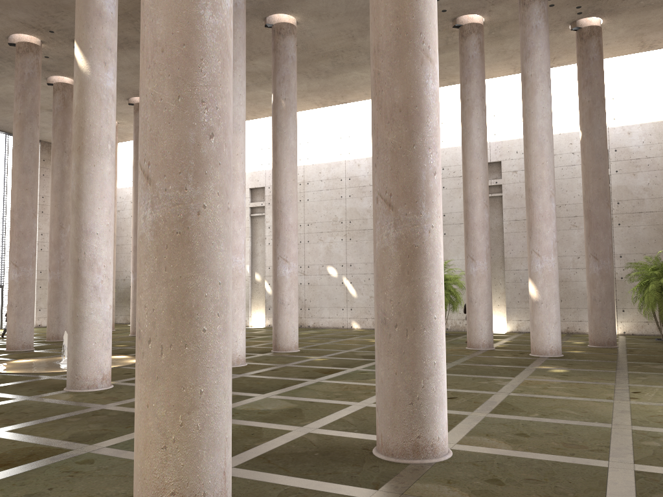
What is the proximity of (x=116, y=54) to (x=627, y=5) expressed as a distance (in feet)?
49.8

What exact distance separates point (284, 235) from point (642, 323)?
569 inches

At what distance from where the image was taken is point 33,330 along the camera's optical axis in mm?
18998

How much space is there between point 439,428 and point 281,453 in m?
1.79

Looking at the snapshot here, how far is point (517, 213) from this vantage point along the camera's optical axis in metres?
24.3

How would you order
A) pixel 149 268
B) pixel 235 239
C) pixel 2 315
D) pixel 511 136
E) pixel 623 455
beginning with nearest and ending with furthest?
pixel 149 268, pixel 623 455, pixel 235 239, pixel 511 136, pixel 2 315

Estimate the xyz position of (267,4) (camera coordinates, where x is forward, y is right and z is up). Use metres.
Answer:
(17.36, -1.95, 7.39)

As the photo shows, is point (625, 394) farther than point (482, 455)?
Yes

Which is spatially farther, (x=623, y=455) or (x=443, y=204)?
(x=443, y=204)

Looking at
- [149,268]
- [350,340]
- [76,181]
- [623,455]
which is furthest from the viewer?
[350,340]

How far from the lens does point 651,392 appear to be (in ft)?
32.9

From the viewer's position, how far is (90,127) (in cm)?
1112

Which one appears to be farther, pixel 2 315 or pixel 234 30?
pixel 2 315

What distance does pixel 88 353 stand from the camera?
35.5ft

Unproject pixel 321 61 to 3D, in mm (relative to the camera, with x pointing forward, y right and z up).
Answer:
(21750, -380, 7076)

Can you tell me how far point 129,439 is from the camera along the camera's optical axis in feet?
23.5

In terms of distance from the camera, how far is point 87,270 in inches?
429

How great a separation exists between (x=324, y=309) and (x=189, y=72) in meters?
23.9

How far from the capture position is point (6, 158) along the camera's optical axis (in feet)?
101

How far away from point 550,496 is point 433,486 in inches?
39.9

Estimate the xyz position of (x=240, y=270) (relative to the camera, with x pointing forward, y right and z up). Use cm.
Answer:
(1433, -227, -54)

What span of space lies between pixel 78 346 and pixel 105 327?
585mm

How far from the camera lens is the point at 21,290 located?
61.3 ft
